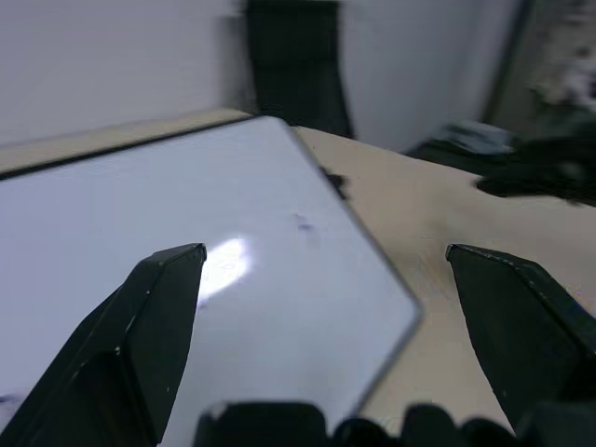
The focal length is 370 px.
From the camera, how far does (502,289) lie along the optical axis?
0.079 meters

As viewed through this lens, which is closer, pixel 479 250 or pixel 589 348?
pixel 589 348

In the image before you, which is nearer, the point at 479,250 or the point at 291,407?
the point at 291,407

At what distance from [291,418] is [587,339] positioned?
0.050 metres

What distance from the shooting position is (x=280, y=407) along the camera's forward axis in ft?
0.188

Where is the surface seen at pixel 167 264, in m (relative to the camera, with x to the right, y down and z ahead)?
(-0.027, 0.008, 0.077)

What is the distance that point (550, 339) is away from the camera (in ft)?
0.214

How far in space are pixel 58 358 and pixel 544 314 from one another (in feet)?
0.276

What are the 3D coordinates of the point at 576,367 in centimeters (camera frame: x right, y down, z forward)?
(4.6, 2.3, 6.0)

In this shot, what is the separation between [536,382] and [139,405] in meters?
0.073

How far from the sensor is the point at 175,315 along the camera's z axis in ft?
0.263

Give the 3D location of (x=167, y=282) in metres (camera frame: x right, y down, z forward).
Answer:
(-0.027, 0.012, 0.076)

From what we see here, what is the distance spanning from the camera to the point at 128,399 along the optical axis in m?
0.063

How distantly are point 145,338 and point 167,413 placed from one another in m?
0.020

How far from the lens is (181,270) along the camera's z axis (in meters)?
0.085

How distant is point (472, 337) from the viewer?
9.3 cm

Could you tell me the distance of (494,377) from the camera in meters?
0.081

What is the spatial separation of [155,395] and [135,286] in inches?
0.82

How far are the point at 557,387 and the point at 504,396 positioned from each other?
0.016 m

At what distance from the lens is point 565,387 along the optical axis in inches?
2.46
